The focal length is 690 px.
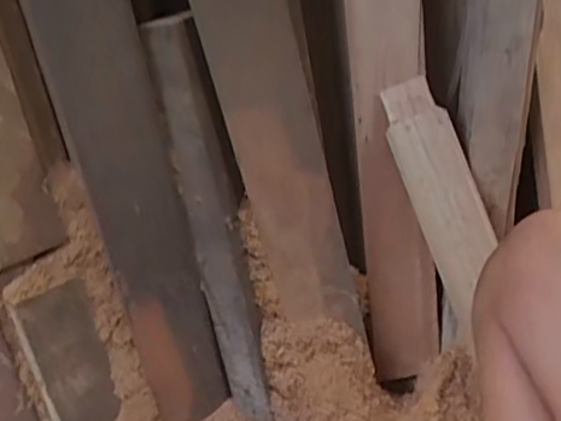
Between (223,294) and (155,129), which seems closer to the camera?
(155,129)

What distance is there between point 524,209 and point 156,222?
1.797 feet

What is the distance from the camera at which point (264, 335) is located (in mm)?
1006

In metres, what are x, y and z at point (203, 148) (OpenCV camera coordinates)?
(-0.095, -0.076, 0.859)

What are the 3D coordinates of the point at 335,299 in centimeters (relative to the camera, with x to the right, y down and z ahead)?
(8.1, 13.0, 100.5)

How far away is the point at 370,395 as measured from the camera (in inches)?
41.21

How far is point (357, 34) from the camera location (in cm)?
82.0

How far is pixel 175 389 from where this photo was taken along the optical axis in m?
1.008

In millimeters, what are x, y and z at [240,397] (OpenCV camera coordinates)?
(-60, 284, 1044)

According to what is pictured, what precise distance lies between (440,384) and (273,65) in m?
0.527

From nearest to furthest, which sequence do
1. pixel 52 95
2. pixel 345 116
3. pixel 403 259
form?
pixel 52 95 < pixel 345 116 < pixel 403 259

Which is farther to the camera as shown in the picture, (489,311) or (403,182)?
(403,182)

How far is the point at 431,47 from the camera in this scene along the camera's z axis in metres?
0.753

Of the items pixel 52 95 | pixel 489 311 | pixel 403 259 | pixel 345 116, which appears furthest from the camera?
pixel 403 259

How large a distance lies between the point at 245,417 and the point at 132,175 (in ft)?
1.420

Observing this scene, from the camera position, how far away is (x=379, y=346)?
46.54 inches

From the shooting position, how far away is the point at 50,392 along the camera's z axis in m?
0.936

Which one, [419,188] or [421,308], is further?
[421,308]

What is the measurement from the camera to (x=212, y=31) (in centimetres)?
79.5

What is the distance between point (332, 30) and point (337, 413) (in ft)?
1.827

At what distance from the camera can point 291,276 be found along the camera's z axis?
0.982 m

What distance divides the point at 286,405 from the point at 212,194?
36.4 cm

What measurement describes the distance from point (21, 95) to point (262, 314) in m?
0.440
